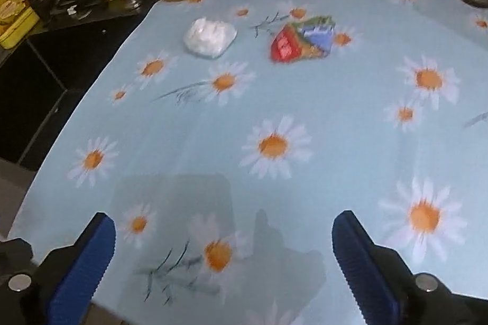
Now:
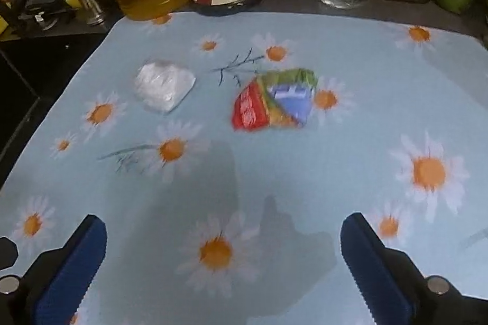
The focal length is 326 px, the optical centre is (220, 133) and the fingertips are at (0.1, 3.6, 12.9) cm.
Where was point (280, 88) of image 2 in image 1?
[308, 28]
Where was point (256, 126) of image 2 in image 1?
[291, 57]
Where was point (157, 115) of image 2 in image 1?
[207, 61]
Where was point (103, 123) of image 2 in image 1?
[156, 74]
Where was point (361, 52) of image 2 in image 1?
[364, 8]
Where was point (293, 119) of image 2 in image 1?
[319, 49]
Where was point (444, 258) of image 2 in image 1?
[452, 133]
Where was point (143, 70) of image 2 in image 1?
[195, 23]
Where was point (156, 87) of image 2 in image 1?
[209, 34]
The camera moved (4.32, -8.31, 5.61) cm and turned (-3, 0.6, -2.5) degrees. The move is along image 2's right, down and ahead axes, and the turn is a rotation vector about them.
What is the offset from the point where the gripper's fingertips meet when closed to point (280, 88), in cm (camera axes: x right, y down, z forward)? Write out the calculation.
Same point in image 1: (308, 28)
Lens distortion: too large to triangulate
Depth by eye ≈ 24.9 cm
Right of the camera = (x - centre x) × depth / focal length = (280 - 220) × 24.9 / 326 = 4.6 cm
Down from the camera = (y - centre y) × depth / focal length = (88 - 133) × 24.9 / 326 = -3.4 cm
Offset = (right, down, depth) - fingertips = (4.6, -3.4, 24.9) - (0.1, 3.6, 12.9) = (4.5, -7.0, 12.0) cm
Between the fingers? no
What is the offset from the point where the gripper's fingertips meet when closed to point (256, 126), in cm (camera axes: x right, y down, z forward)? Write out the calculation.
Same point in image 1: (291, 57)
Lens distortion: small
Without the rotation = (291, 57) rotated by (3, -0.6, 2.5) degrees = (292, 42)
Parallax in y = 42 - 126 = -84 px
Pixels from centre = 42 - 133 = -91 px
Depth = (focal length × move down - pixels from centre × move ahead) / parallax = (326 × (-8.31) - (-91) × 5.61) / (-84) = (-2709.06 - (-510.51)) / (-84) = -2198.55 / (-84) = 26.2 cm
Right of the camera = (x - centre x) × depth / focal length = (256 - 220) × 26.2 / 326 = 2.9 cm
Down from the camera = (y - centre y) × depth / focal length = (126 - 133) × 26.2 / 326 = -0.6 cm
Offset = (right, down, depth) - fingertips = (2.9, -0.6, 26.2) - (0.1, 3.6, 12.9) = (2.8, -4.2, 13.3) cm
Between the fingers? no
